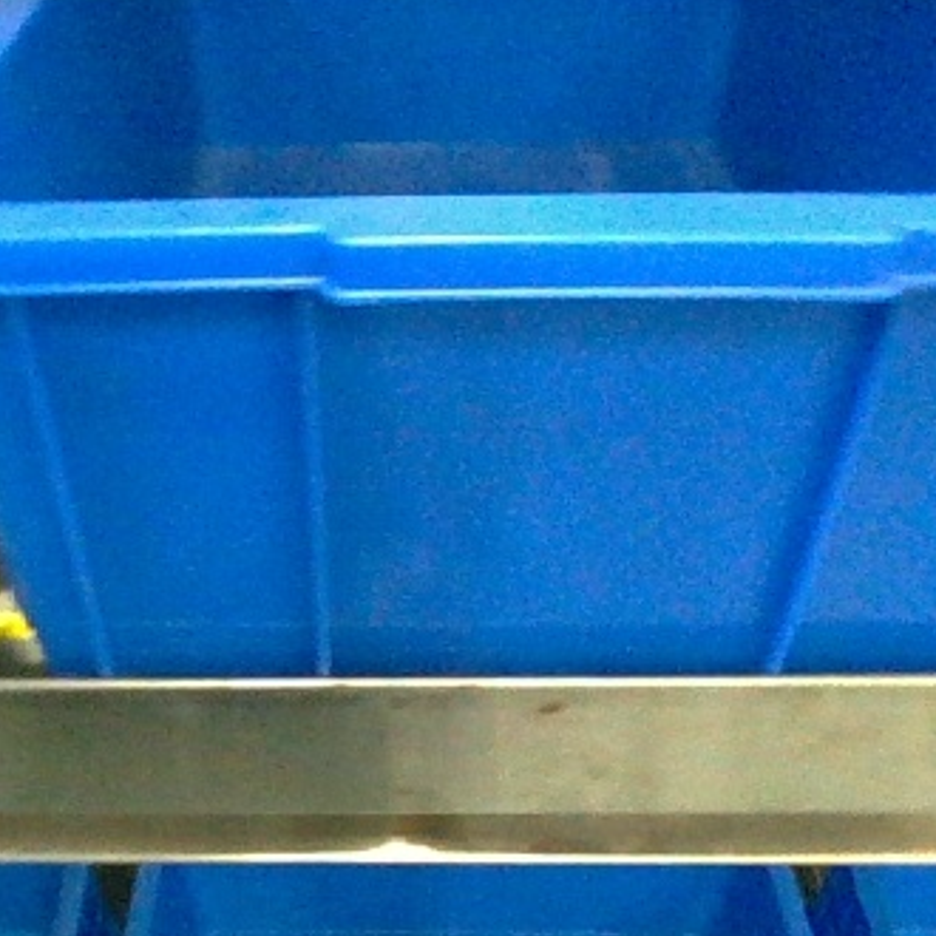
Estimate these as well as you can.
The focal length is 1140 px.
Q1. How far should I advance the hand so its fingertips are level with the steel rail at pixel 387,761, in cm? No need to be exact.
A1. 17 centimetres

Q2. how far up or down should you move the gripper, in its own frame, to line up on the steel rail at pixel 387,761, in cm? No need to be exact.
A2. 14 centimetres down

